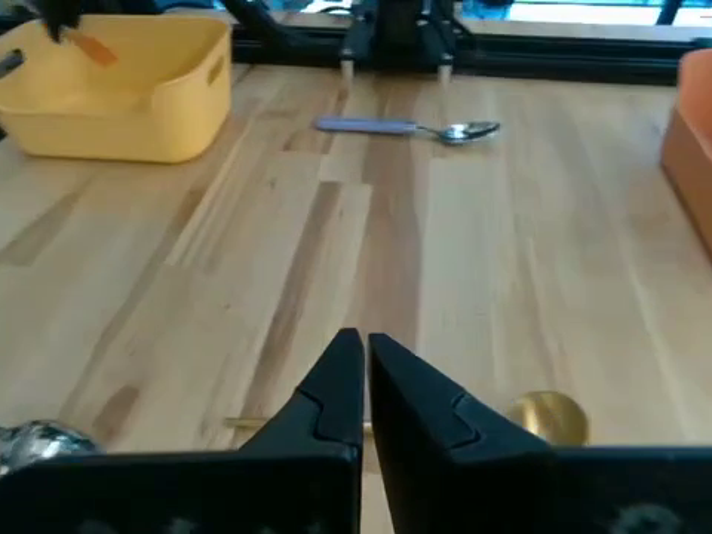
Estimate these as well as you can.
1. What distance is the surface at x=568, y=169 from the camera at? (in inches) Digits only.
16.1
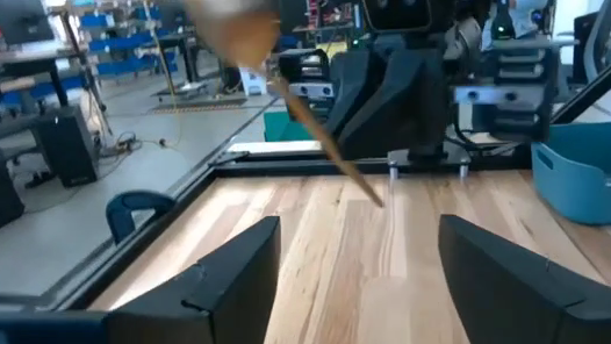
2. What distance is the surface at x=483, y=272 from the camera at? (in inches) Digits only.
3.1
